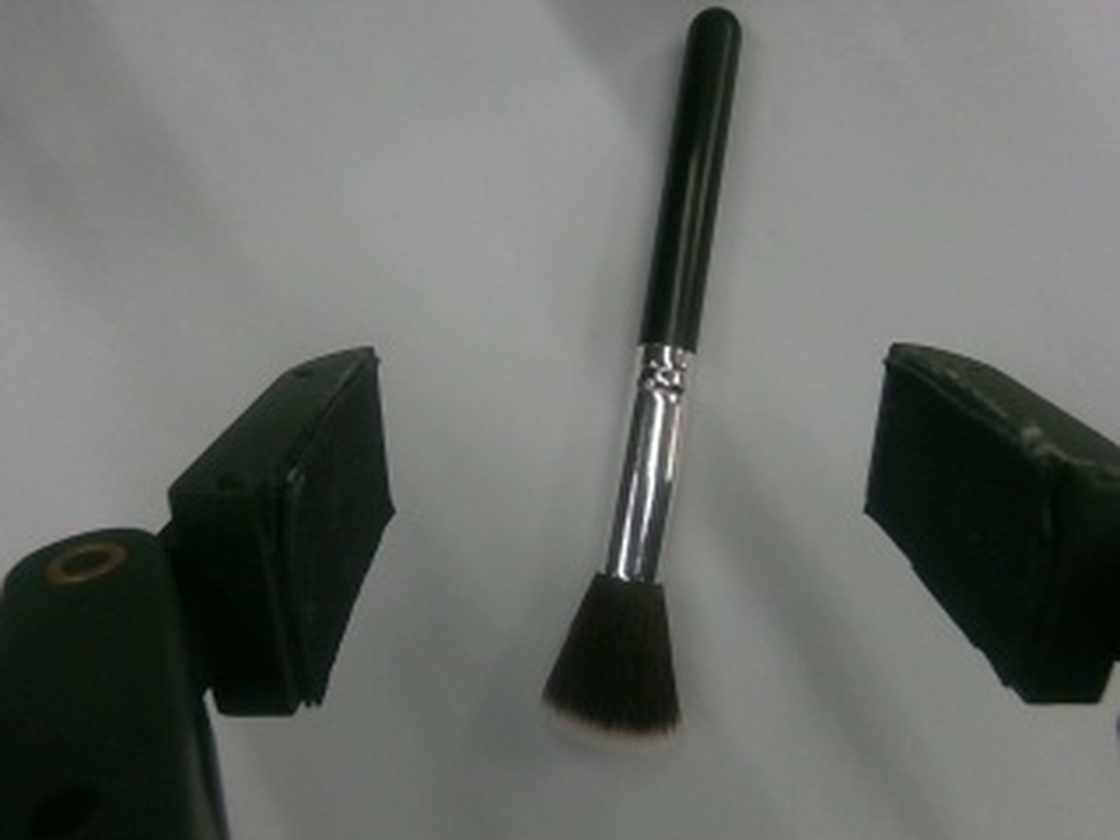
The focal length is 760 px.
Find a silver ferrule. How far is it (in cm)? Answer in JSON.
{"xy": [652, 456], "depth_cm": 15.1}
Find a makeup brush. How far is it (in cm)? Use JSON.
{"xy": [610, 684], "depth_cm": 13.8}
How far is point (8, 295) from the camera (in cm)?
17.3
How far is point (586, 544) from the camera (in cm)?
15.8
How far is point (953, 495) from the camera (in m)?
0.087
